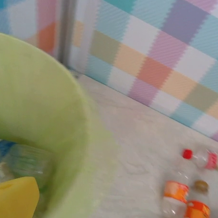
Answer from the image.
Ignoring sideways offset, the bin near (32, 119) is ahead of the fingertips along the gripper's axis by 22.0 cm.
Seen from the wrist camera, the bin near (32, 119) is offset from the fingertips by 16.9 cm left.
